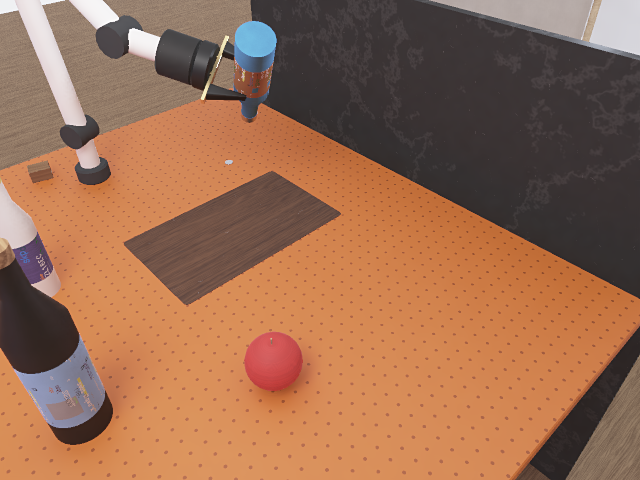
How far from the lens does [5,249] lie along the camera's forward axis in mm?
514

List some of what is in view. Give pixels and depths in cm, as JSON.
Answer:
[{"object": "bottle", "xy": [253, 65], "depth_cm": 78.3}]

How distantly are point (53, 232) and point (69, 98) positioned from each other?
0.262 metres

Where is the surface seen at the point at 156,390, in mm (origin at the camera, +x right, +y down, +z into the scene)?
(-228, 210, 742)

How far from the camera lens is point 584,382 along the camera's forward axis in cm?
74.3

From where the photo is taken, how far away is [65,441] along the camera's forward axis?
677 millimetres

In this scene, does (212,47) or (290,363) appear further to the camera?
(212,47)

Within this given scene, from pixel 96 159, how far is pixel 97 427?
634mm

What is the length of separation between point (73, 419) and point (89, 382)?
0.051 metres

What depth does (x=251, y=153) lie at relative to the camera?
4.045 feet

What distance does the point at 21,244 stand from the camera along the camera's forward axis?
804 millimetres

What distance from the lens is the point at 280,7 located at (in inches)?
53.42

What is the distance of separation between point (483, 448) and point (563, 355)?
209 millimetres

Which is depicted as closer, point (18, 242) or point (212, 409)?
point (212, 409)

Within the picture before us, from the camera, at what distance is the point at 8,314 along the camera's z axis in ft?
1.800

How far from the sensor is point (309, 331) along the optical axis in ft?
2.691

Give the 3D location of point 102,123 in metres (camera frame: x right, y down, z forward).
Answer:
(-1.215, -0.651, 2.965)

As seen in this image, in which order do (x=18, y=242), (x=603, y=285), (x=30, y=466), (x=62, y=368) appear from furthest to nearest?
1. (x=603, y=285)
2. (x=18, y=242)
3. (x=30, y=466)
4. (x=62, y=368)
